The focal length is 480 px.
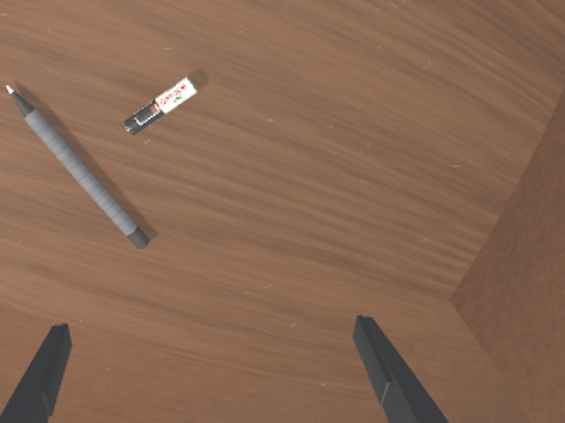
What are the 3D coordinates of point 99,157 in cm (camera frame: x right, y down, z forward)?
(-10.7, -3.2, 26.8)

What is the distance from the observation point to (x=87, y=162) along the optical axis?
268 mm

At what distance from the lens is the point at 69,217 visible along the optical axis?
281 mm

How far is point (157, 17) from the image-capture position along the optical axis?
0.787ft

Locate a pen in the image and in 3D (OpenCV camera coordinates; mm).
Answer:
(81,171), at (-115, -23, 260)

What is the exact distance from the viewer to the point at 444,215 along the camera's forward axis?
1.079ft

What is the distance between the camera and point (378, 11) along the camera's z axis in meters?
0.260

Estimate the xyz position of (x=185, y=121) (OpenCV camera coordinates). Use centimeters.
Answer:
(-5.5, -5.1, 26.8)

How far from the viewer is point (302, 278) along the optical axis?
330mm

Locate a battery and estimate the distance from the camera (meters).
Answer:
[161,106], 0.252 meters

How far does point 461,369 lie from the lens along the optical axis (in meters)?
1.336

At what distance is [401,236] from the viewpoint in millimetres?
330
